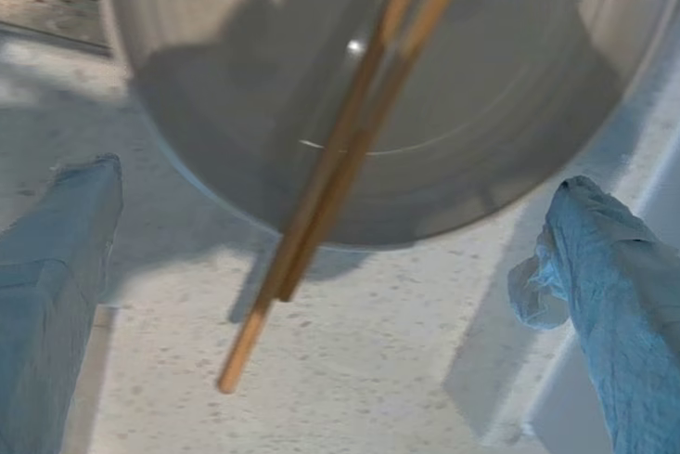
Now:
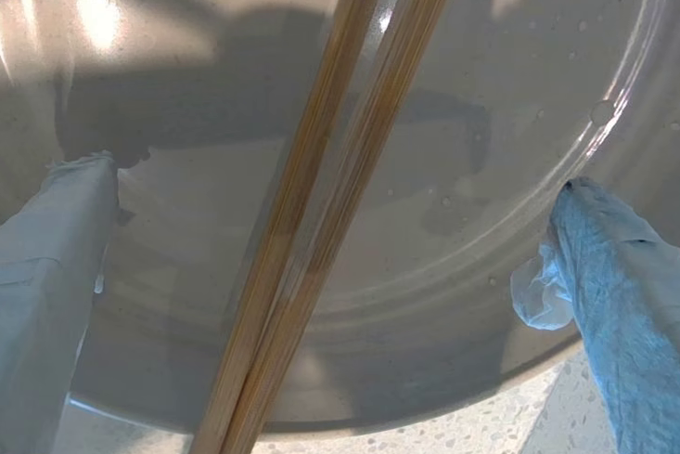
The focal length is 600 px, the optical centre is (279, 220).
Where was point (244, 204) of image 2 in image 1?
[329, 91]
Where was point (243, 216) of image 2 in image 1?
[327, 99]
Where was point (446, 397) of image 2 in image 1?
[448, 228]
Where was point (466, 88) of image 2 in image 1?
[468, 32]
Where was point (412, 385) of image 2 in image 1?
[426, 220]
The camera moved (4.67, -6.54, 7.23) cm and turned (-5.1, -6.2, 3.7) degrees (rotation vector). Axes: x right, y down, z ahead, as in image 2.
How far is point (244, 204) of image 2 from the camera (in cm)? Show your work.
Match in image 1: (329, 91)
Lens distortion: small
Without the rotation = (329, 91) rotated by (5.1, 6.2, -3.7) degrees = (387, 26)
Shift in y = 26 - 204 = -178 px
Pixels from centre = 26 - 220 = -194 px
Depth = (focal length × move down - pixels from centre × move ahead) / shift = (600 × (-6.54) - (-194) × 7.23) / (-178) = (-3924 - (-1402.62)) / (-178) = -2521.38 / (-178) = 14.2 cm
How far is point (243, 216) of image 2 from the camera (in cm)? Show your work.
Match in image 1: (327, 99)
Lens distortion: small
Without the rotation = (327, 99) rotated by (5.1, 6.2, -3.7) degrees = (385, 35)
Shift in y = 35 - 216 = -181 px
Pixels from centre = 35 - 220 = -185 px
Depth = (focal length × move down - pixels from centre × move ahead) / shift = (600 × (-6.54) - (-185) × 7.23) / (-181) = (-3924 - (-1337.55)) / (-181) = -2586.45 / (-181) = 14.3 cm
